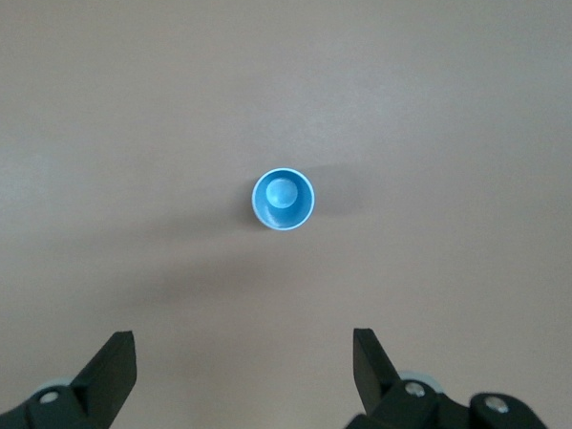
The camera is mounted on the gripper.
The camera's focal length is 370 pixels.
Q: How should I move — left/right, up/down — so the gripper aims at the light blue cup at (284, 195)? Answer in a sentence.
A: 3.8 cm right and 2.2 cm up should do it.
Q: Report the distance the light blue cup at (284, 195) lies ahead of the fingertips along the gripper's heading. Tell me briefly.
A: 40.7 cm along the approach axis.
